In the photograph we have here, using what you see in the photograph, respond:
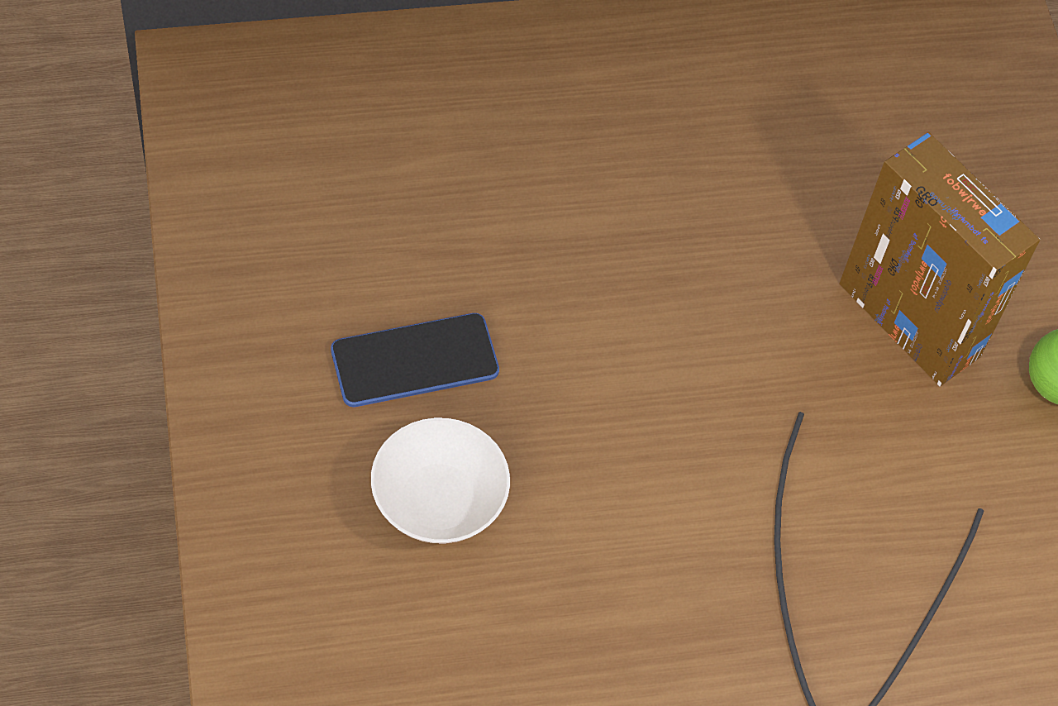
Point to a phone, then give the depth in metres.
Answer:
(414, 360), 2.117 metres

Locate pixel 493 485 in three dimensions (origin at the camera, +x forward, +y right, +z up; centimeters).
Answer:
(204.0, -3.4, -12.7)

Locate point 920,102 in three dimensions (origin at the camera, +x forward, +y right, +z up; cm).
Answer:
(233.4, 42.9, 27.5)

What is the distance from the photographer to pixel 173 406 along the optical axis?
6.830 feet

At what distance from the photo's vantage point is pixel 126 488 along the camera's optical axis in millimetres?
2902

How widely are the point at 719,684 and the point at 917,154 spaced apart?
53.5 cm

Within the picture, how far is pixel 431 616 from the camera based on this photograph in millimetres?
1990

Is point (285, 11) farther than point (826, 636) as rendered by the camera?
Yes

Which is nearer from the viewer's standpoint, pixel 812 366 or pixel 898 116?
pixel 812 366

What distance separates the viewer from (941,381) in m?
2.146

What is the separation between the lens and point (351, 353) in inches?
83.31

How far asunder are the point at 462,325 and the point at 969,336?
501mm

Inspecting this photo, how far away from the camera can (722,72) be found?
2.335 metres

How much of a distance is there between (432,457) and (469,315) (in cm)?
16.6

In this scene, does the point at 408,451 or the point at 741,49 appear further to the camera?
the point at 741,49

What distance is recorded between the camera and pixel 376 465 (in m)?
2.019

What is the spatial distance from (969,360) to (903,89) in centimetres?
35.2

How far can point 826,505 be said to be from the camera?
207.7cm
